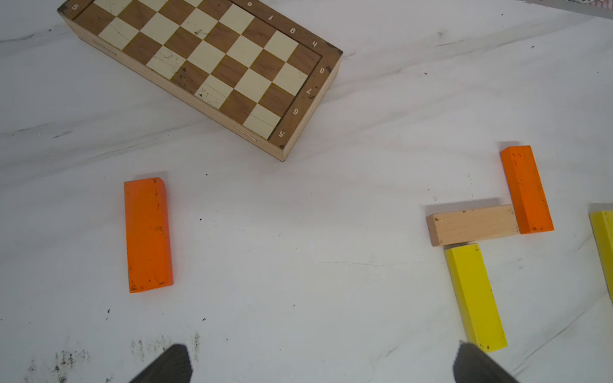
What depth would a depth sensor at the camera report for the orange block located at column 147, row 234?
24.1 centimetres
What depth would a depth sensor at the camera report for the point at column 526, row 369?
24.3 centimetres
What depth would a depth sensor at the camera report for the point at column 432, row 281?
26.0 centimetres
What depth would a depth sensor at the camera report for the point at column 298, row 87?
27.2 centimetres
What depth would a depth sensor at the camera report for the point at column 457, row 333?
24.8 centimetres
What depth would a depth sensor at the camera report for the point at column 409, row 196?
28.2 centimetres
